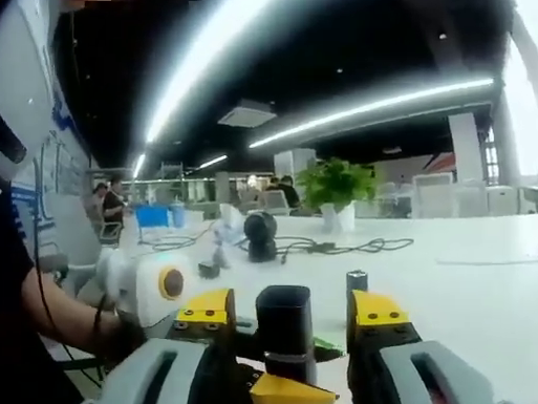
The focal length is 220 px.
[request] Is the plant at (335, 182)'s width bigger than 400mm?
[reply] No.
[request] Figure out the length of the plant at (335, 182).
[reply] 298mm.
[request] i need the depth for the plant at (335, 182)
[reply] 859mm.
